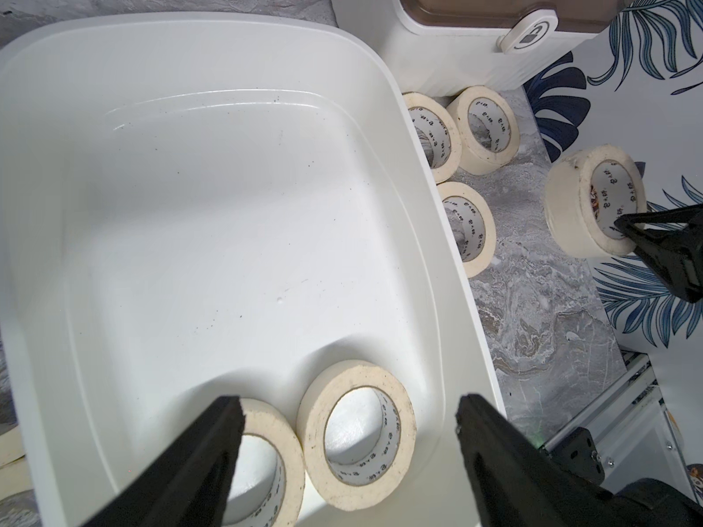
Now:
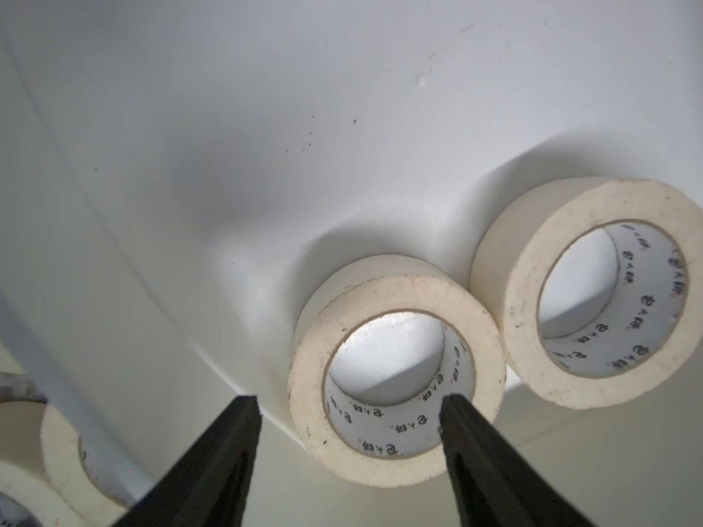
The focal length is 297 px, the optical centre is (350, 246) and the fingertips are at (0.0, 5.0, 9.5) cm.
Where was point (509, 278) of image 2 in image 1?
[308, 416]
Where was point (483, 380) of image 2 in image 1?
[290, 487]
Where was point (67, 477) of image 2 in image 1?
out of view
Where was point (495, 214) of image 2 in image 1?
[313, 377]
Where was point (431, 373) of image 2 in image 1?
[264, 494]
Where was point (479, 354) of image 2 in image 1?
[289, 467]
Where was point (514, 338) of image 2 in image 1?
[310, 456]
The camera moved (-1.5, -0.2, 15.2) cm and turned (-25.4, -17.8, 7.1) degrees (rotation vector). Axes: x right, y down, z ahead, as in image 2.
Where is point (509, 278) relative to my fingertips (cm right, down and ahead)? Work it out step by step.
In image 1: (308, 416)
Lens distortion: small
Without the rotation = (308, 416) rotated by (25.4, 17.8, -7.1) degrees = (413, 267)
Parallax in x = 413 - 509 = -96 px
Pixels from centre = 413 - 350 = 63 px
Depth = (focal length * move right - pixels from centre * move ahead) / parallax = (297 * (-1.5) - 63 * 15.2) / (-96) = (-445.5 - 957.6) / (-96) = -1403.1 / (-96) = 14.6 cm
Right of the camera = (x - centre x) * depth / focal length = (509 - 350) * 14.6 / 297 = 7.8 cm
Down from the camera = (y - centre y) * depth / focal length = (278 - 246) * 14.6 / 297 = 1.6 cm
From the fingertips = (right, down, depth) - fingertips = (7.8, 1.6, 14.6) - (0.0, 5.0, 9.5) = (7.8, -3.4, 5.1) cm
Between the fingers? no
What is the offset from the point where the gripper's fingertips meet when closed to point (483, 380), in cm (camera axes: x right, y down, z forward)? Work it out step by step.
In image 1: (290, 487)
Lens distortion: small
Without the rotation = (290, 487) rotated by (25.4, 17.8, -7.1) degrees = (404, 317)
Parallax in x = 404 - 483 = -79 px
Pixels from centre = 404 - 350 = 54 px
Depth = (focal length * move right - pixels from centre * move ahead) / parallax = (297 * (-1.5) - 54 * 15.2) / (-79) = (-445.5 - 820.8) / (-79) = -1266.3 / (-79) = 16.0 cm
Right of the camera ~ 7.2 cm
Down from the camera ~ 6.8 cm
From the fingertips = (right, down, depth) - fingertips = (7.2, 6.8, 16.0) - (0.0, 5.0, 9.5) = (7.2, 1.8, 6.5) cm
Between the fingers? no
